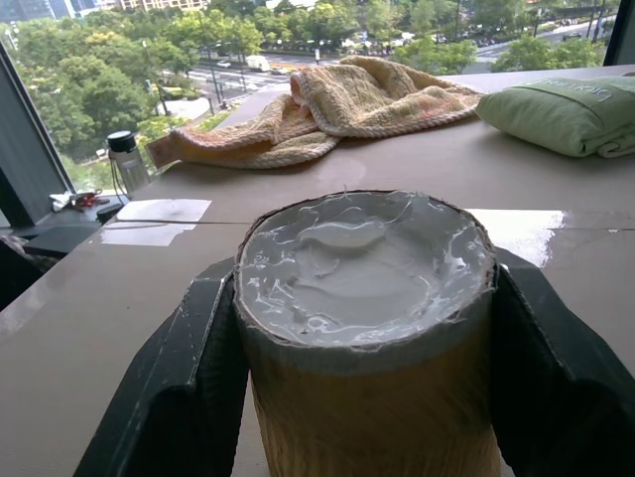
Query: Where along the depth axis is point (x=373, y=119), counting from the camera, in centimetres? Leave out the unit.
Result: 38.5
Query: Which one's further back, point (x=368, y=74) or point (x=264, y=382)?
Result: point (x=368, y=74)
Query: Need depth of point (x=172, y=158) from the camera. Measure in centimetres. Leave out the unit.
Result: 35.0
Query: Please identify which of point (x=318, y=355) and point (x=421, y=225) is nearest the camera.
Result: point (x=318, y=355)
